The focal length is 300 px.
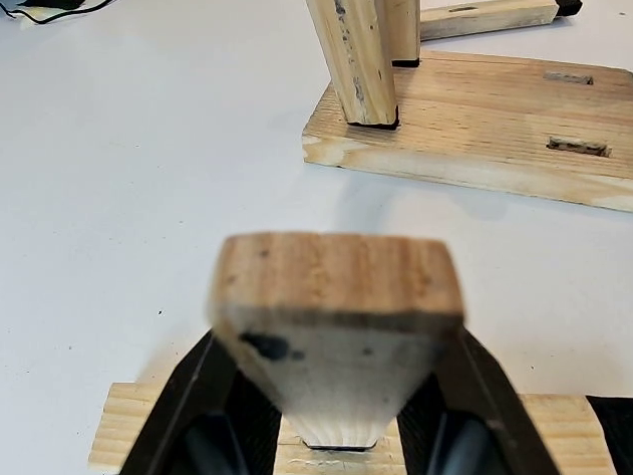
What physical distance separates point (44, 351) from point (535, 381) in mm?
238

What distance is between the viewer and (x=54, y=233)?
0.203 m

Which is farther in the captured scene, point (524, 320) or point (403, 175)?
point (403, 175)

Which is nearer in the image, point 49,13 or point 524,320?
point 524,320

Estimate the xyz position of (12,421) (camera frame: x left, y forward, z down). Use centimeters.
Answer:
(14.2, 13.9, 8.6)

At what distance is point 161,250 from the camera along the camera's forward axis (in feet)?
0.620

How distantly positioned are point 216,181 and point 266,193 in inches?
1.54

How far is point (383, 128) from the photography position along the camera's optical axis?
0.676 ft

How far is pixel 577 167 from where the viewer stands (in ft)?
0.567

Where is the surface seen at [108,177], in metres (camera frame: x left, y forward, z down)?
(0.150, 0.230, -0.043)

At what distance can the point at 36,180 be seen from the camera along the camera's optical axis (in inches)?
9.24

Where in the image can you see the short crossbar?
[338, 317]

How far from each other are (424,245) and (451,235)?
136mm

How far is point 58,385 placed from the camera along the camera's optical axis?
14.7 centimetres

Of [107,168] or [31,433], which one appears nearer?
[31,433]

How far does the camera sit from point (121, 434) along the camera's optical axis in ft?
0.363

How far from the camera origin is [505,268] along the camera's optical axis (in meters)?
0.159

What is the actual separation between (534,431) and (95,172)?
285mm
